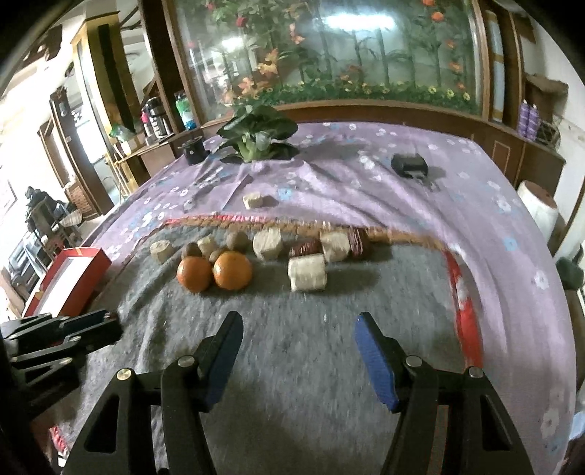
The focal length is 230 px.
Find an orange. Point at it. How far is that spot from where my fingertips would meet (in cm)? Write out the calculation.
Where the fingertips would meet: pixel (296, 321), depth ≈ 12.9 cm
Orange: pixel (232, 268), depth ≈ 17.9 cm
Forward = object depth − fingertip depth = 17.9 − 12.9 = 5.0 cm
Right of the fingertips ≈ -5.2 cm
Down from the fingertips ≈ -3.0 cm
Distance = √(forward² + right² + down²) = √(5.0² + (-5.2)² + (-3.0)²) = 7.8 cm
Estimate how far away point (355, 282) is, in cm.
17.6
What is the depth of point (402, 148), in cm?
36.7
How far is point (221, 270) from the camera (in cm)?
17.8
